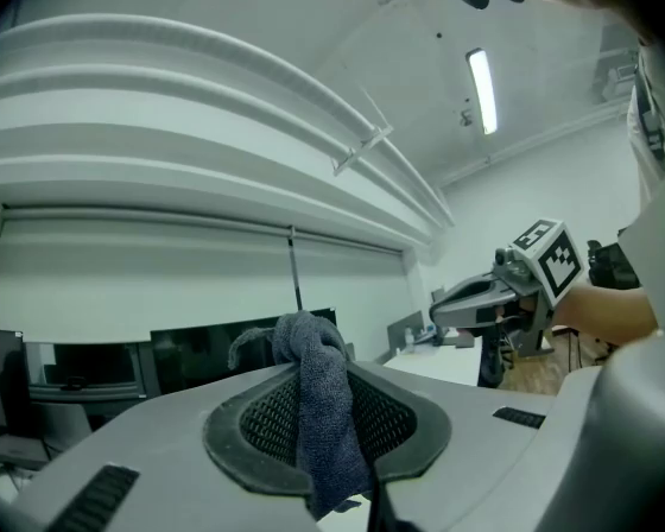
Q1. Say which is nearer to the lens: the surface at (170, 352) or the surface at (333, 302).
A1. The surface at (170, 352).

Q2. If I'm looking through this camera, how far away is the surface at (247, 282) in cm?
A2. 92.7 centimeters.

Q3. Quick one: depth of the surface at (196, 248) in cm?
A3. 77.7 centimeters.

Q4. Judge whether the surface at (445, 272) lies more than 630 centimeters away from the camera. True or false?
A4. False.

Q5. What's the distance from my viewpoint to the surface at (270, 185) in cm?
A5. 100.3 centimeters.

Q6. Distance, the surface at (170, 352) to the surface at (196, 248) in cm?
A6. 63.5 centimeters.

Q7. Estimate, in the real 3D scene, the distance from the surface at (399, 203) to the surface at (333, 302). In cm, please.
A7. 153.1 centimeters.

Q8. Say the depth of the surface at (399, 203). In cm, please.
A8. 210.6 centimeters.

